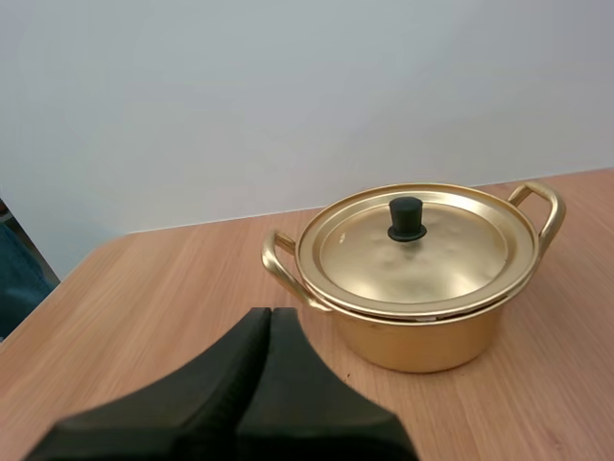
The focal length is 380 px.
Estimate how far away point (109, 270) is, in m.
0.452
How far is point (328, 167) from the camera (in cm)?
47.4
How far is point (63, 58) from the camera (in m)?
0.414
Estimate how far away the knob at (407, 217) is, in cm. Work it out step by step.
Actual size ≈ 3.2 cm
Opposite edges: (407, 197), (407, 241)
Size in pixels = 241 - 197 = 44 px
Depth = focal length * actual size / size in pixels = 380 * 3.2 / 44 = 27.6 cm
